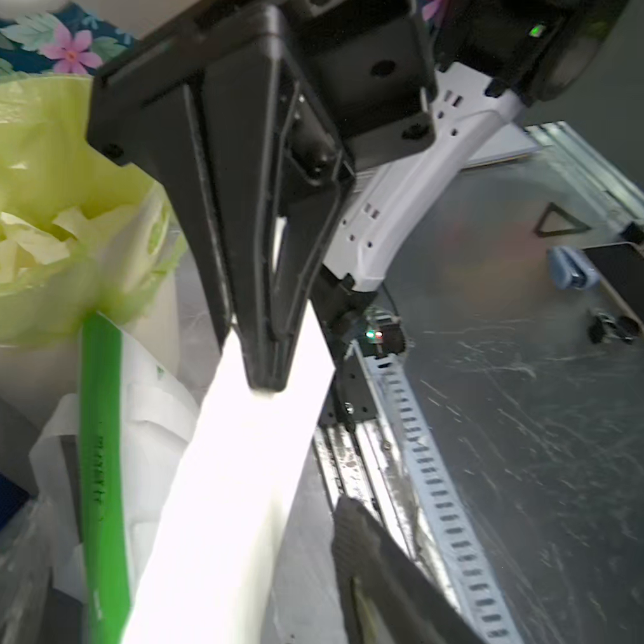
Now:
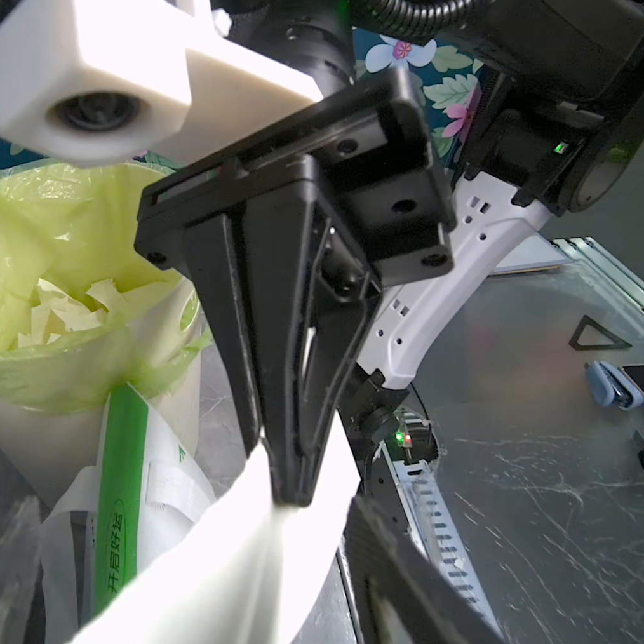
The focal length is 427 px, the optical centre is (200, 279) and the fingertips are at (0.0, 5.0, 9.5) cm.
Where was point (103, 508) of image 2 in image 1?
[84, 431]
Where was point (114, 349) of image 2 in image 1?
[80, 281]
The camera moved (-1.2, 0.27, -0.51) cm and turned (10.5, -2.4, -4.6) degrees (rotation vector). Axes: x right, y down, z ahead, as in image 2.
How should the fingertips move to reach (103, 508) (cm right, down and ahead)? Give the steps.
In image 1: (84, 431)
Lens distortion: small, but non-square pixels can throw off triangulation
Depth by eye ≈ 25.4 cm
Right of the camera ≈ -5.7 cm
Down from the camera ≈ 12.7 cm
Offset = (right, down, depth) - fingertips = (-5.7, 12.7, 25.4) - (0.0, 5.0, 9.5) = (-5.7, 7.7, 15.9) cm
Between the fingers? no
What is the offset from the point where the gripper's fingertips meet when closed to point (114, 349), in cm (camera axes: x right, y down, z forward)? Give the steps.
In image 1: (80, 281)
Lens distortion: small
Corrected for the turn = (80, 281) rotated by (-10.5, 2.4, 4.6) degrees = (94, 351)
Parallax in x = 94 - 114 = -20 px
Pixels from centre = 94 - 200 = -106 px
Depth = (focal length · move right - pixels from centre · move ahead) / parallax = (427 · (-1.2) - (-106) · (-0.51)) / (-20) = (-512.4 - 54.06) / (-20) = -566.46 / (-20) = 28.3 cm
Right of the camera ≈ -5.7 cm
Down from the camera ≈ 4.3 cm
Offset = (right, down, depth) - fingertips = (-5.7, 4.3, 28.3) - (0.0, 5.0, 9.5) = (-5.7, -0.7, 18.8) cm
Between the fingers? no
